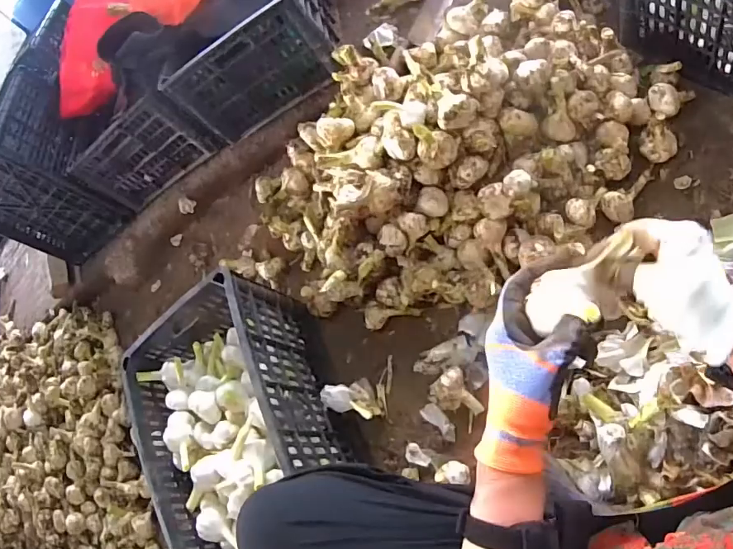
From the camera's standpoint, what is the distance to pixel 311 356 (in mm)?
844

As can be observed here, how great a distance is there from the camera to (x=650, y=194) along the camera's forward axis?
0.670 meters

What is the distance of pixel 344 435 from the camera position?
0.774 m

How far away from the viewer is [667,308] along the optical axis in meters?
0.307

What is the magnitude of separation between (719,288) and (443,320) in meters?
0.508

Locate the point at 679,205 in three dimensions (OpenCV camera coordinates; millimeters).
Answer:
(458, -112, 653)

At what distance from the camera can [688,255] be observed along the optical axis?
0.303 meters

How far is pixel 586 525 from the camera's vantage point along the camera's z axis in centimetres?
35.3

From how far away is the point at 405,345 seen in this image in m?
0.794

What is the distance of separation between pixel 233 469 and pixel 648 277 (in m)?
0.576

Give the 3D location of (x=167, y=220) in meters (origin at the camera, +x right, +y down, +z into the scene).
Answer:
(-0.462, -0.123, 1.092)

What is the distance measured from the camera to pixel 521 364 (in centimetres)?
35.1

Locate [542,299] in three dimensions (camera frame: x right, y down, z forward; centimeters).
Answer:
(13.2, 1.8, 36.7)

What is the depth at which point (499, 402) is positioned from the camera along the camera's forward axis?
1.190 feet
